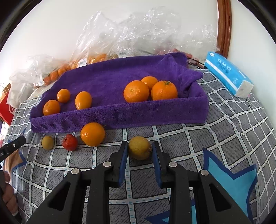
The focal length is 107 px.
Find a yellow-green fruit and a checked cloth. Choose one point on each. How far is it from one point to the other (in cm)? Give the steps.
Yellow-green fruit: at (139, 150), depth ≈ 10.5 cm
Checked cloth: at (224, 131), depth ≈ 12.3 cm
Difference across the image ≈ 12.8 cm
Depth difference = 12.3 − 10.5 = 1.8 cm
Distance = √(difference across the image² + depth difference²) = √(12.8² + 1.8²) = 12.9 cm
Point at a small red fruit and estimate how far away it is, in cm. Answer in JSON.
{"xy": [69, 142], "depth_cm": 11.7}
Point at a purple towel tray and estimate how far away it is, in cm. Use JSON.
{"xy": [120, 113], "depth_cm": 13.3}
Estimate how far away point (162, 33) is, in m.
0.23
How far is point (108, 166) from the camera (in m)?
0.07
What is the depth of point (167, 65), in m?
0.25
